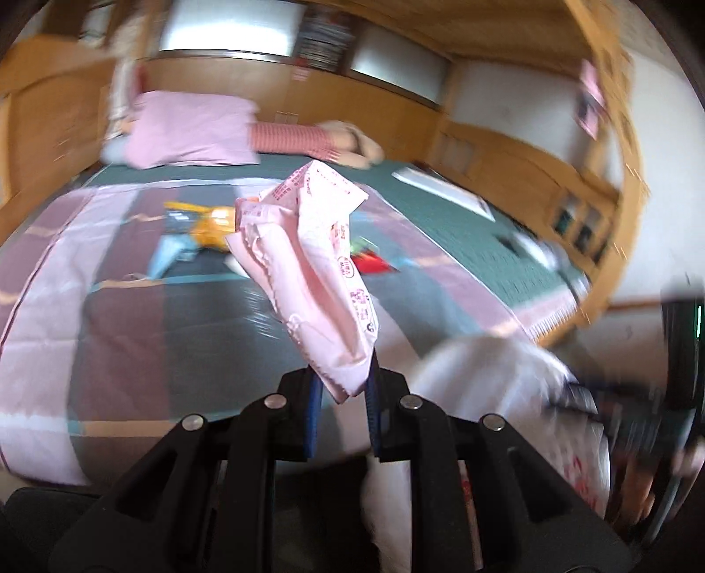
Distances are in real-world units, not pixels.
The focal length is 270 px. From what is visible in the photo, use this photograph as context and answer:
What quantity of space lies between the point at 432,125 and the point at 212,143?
5.207ft

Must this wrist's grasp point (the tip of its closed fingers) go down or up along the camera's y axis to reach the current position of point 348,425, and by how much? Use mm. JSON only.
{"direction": "down", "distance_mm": 105}

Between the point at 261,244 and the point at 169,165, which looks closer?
the point at 261,244

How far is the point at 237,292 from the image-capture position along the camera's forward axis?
33.6 centimetres

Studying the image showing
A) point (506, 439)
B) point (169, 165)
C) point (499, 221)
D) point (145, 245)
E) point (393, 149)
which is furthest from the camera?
point (393, 149)

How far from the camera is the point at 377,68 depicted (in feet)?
4.297

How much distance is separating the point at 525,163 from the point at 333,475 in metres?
1.604

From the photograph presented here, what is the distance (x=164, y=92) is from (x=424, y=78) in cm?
163.5

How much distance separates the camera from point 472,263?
60.6cm

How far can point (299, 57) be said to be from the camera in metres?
1.181

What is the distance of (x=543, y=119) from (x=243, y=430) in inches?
70.13

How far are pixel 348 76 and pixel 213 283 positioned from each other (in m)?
1.586

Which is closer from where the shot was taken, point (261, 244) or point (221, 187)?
point (261, 244)

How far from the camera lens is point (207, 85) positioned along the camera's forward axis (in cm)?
99.8

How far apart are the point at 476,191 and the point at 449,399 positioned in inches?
63.34

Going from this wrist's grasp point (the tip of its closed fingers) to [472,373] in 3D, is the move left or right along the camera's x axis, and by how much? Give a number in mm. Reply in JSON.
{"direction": "right", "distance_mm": 136}

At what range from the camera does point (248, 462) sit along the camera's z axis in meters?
0.052

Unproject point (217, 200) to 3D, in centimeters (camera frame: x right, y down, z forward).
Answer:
(-28.6, -19.0, 55.6)

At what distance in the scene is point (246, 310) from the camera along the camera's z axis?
315 millimetres

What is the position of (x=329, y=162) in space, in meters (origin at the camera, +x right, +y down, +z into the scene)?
(-0.054, -0.540, 1.128)

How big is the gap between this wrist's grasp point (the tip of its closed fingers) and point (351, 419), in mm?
153

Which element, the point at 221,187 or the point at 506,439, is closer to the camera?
the point at 506,439

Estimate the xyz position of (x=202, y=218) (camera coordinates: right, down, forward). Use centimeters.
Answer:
(-19.2, -8.9, 33.3)

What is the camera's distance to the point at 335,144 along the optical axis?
114.7 cm

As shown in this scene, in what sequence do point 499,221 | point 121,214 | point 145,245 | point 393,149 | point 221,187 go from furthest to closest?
point 393,149 → point 499,221 → point 221,187 → point 121,214 → point 145,245

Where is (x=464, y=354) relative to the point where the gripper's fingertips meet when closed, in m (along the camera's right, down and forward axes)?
(0.119, 0.034, 0.106)

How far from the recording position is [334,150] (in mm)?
1141
